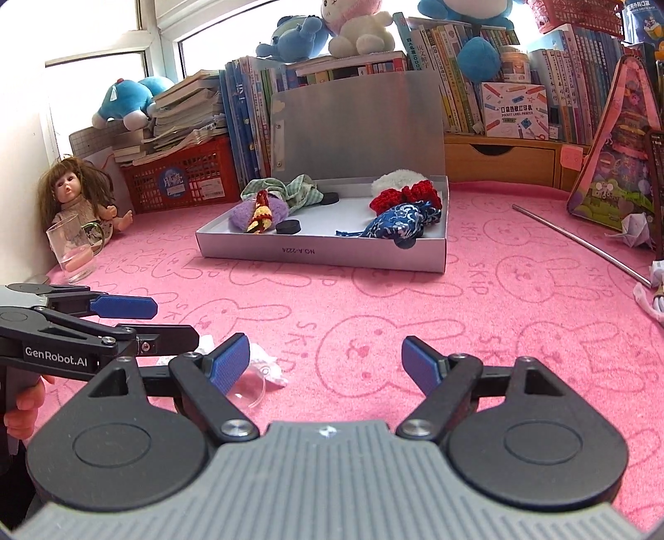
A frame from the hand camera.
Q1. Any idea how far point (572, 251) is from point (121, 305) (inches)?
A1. around 17.3 in

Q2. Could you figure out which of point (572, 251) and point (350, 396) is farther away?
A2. point (572, 251)

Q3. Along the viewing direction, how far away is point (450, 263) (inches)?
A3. around 11.4 in

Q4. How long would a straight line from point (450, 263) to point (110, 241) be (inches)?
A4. around 26.6 in

